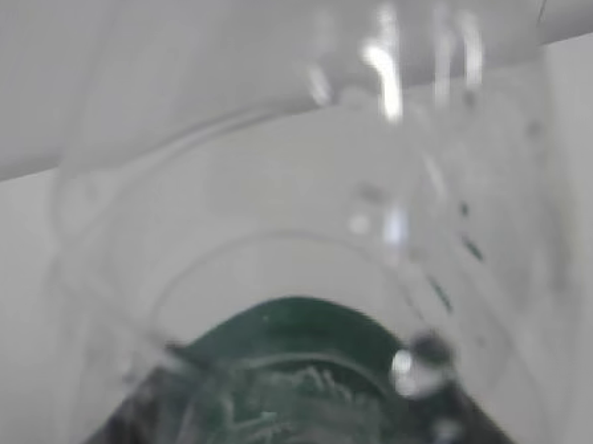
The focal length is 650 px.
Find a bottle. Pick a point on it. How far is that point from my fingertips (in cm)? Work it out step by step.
Where the fingertips would meet: pixel (304, 392), depth ~ 12.0 cm
Bottle: pixel (313, 272), depth ~ 25.9 cm
Ahead = object depth - fingertip depth = 25.9 - 12.0 = 13.9 cm
Right of the fingertips ~ 0.6 cm
Down from the fingertips ~ -1.1 cm
Total distance = sqrt(ahead**2 + right**2 + down**2) = sqrt(13.9**2 + 0.6**2 + (-1.1)**2) = 14.0 cm
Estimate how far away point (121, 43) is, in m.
0.29
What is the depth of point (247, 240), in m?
0.27
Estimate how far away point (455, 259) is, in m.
0.27
